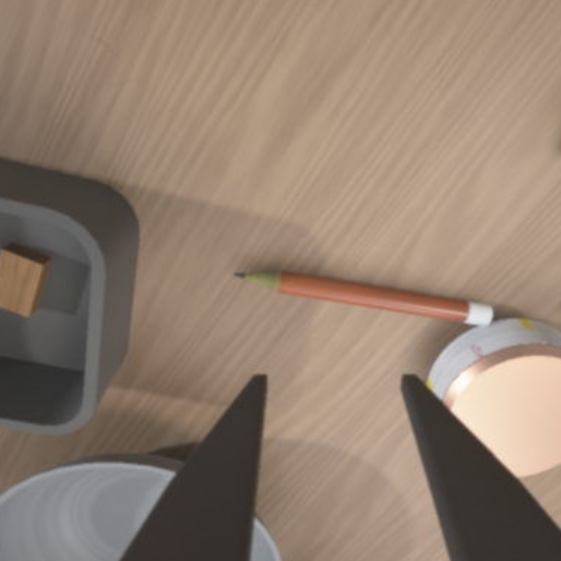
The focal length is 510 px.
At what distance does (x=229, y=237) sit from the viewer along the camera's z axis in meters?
0.252

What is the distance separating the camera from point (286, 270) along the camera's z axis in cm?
25.8

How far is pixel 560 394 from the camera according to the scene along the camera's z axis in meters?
0.240

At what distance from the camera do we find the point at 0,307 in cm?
27.0

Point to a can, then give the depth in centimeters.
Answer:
[519,392], 24.1 centimeters

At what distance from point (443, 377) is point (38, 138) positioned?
0.224 meters

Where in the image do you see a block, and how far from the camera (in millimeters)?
(20, 279), 252 millimeters

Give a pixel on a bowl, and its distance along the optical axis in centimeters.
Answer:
(83,539), 33.5 centimeters

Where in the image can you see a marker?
(373, 296)

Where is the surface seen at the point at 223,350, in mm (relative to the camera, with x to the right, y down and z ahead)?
(-30, 38, 279)

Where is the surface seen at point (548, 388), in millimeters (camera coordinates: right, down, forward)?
(132, 53, 239)

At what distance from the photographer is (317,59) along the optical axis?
218 mm

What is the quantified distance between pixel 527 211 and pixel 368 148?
84 mm

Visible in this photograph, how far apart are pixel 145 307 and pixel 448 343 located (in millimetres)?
163

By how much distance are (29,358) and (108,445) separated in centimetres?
7.0

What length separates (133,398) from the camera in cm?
29.4

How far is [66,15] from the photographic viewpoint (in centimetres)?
21.7

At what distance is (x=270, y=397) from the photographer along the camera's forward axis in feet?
0.952
